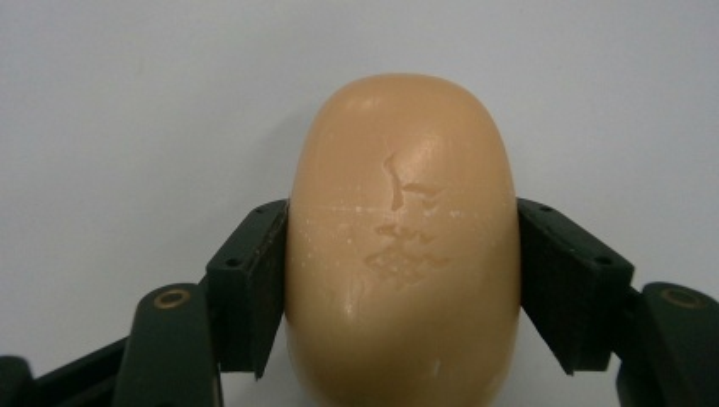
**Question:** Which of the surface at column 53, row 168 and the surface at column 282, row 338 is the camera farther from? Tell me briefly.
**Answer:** The surface at column 53, row 168, by depth.

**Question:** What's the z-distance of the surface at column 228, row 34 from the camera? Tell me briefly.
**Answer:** 15.7 centimeters from the camera.

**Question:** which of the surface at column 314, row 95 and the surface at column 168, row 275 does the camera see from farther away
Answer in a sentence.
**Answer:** I'd go with the surface at column 314, row 95.

